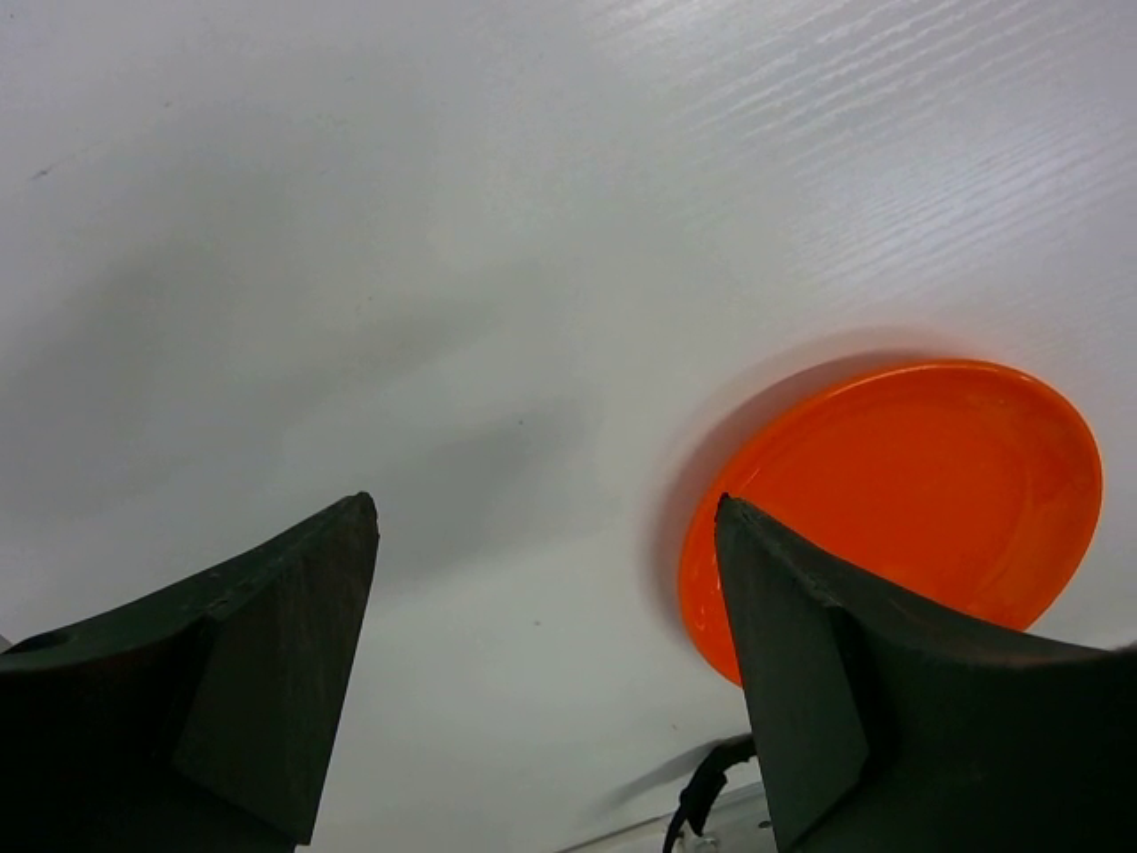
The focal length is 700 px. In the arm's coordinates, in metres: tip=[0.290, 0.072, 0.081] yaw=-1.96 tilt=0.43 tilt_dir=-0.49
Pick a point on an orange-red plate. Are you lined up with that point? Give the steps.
Orange-red plate: at (946, 475)
Spot straight below the gripper: (541, 383)
Gap right in the picture: about 0.140 m
Gap up in the picture: about -0.040 m
Picture right, in the arm's axes = (cos(yaw), sin(yaw)) = (cos(-1.96), sin(-1.96)) = (-0.379, -0.925)
Picture up, in the arm's axes = (-sin(yaw), cos(yaw)) = (0.925, -0.379)
Move = gap right * picture right + gap up * picture up = 0.140 * (-0.379, -0.925) + (-0.040) * (0.925, -0.379) = (-0.090, -0.114) m
New position = tip + move = (0.290, 0.072) + (-0.090, -0.114) = (0.200, -0.042) m
Distance to move = sqrt((-0.090)^2 + (-0.114)^2) = 0.145 m
Lined up (within 0.02 m)? 0.145 >= 0.02, so no
